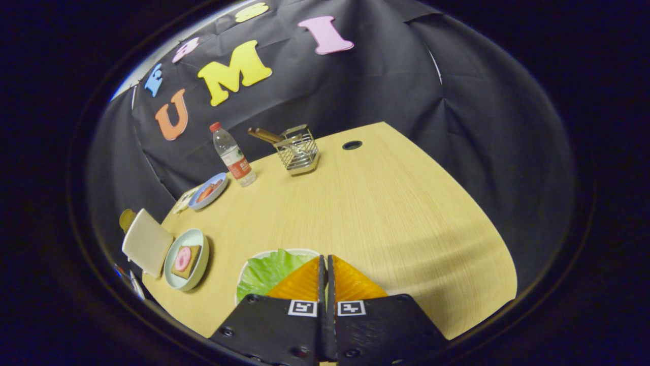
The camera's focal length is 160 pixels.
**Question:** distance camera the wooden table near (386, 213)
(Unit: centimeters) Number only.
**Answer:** 20.5

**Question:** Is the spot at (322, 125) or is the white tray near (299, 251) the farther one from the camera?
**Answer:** spot at (322, 125)

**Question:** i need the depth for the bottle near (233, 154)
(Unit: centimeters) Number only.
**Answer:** 38.9

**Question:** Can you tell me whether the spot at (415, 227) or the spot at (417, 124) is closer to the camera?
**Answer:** spot at (415, 227)

